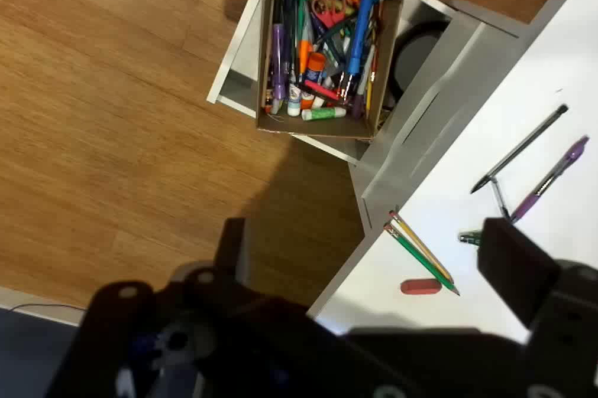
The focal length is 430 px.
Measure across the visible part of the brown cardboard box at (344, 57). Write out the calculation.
Physical size ≈ 20.5 cm
Edges: (260, 52), (390, 61)
Apparent size = √((390 - 260)² + (61 - 52)²) = 130 px
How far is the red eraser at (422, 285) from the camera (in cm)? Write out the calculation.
Physical size ≈ 5.9 cm
Edges: (400, 287), (441, 285)
Apparent size = √((441 - 400)² + (287 - 285)²) = 41 px
Depth = focal length × physical size / apparent size = 430 × 5.9 / 41 = 61.9 cm
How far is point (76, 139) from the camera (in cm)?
134.9
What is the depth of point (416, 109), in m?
0.69
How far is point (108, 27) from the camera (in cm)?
117.8
